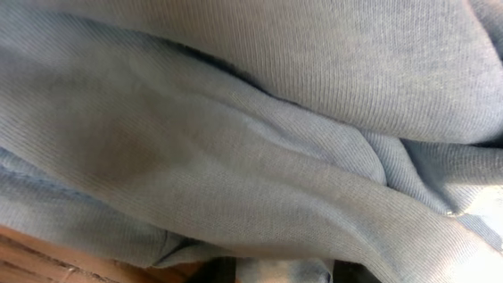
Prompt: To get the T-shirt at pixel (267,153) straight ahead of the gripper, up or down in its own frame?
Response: Up

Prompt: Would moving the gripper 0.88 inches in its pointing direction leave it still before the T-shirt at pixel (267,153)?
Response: No

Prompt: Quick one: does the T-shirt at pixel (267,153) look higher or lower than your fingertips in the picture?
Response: Higher

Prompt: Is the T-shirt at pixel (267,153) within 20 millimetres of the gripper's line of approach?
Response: No

